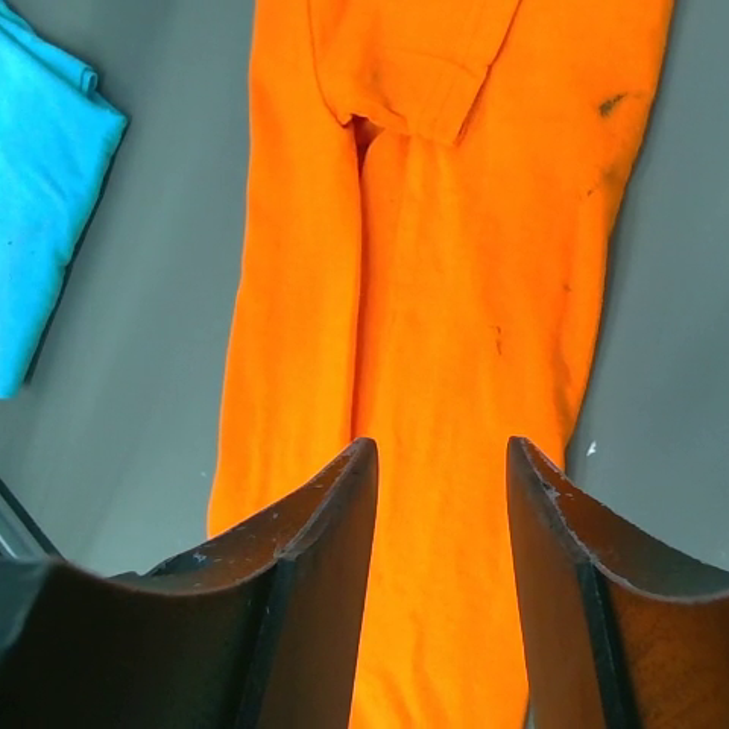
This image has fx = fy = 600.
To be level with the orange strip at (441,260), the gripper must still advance 5.3 inches.
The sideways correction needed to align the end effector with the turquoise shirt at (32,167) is 10.9 inches left.
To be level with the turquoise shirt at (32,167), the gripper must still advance 10.8 inches.
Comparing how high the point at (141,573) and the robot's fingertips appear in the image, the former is lower.
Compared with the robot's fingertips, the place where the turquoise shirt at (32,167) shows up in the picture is higher.
